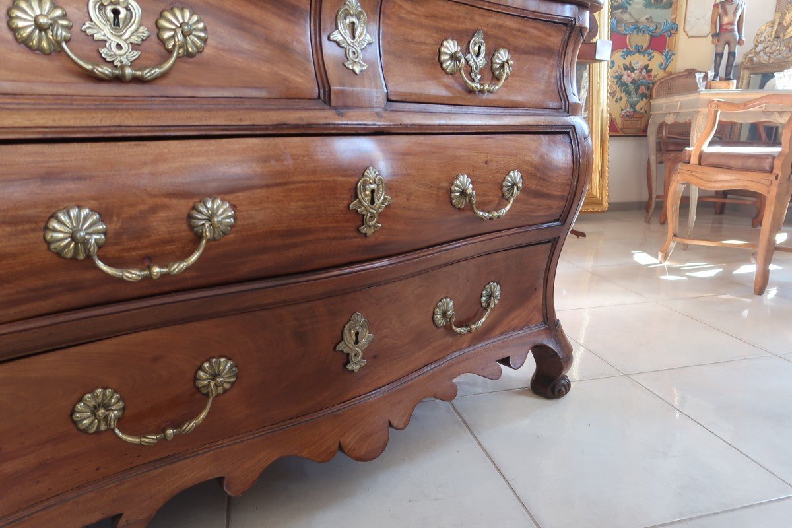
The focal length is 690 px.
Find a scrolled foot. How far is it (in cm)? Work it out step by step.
Pixel: (552, 367)
Edges: (548, 399), (558, 325)
Apparent size = sqrt((558 - 548)^2 + (399 - 325)^2) = 75 px
Actual size: about 12.6 cm
Depth = focal length * actual size / apparent size = 690 * 12.6 / 75 = 115.9 cm
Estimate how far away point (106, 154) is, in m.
0.68
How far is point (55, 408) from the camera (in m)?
0.71
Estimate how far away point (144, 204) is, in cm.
70.2
